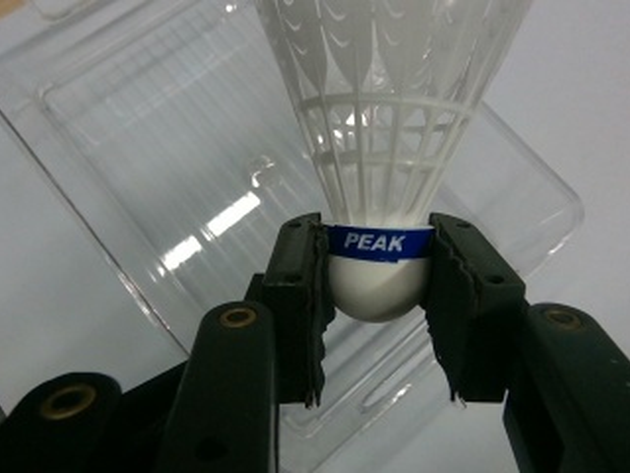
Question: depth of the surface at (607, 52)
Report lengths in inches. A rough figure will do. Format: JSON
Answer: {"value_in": 11}

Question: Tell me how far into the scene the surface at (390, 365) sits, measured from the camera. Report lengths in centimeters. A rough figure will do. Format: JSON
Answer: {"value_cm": 23}

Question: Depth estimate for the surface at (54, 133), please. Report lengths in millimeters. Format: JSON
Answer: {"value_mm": 254}

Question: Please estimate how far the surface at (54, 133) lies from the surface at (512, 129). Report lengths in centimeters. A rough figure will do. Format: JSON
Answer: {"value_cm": 27}

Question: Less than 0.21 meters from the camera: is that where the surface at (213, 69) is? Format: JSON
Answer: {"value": false}

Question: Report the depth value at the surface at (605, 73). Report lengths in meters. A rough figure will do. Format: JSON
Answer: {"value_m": 0.27}

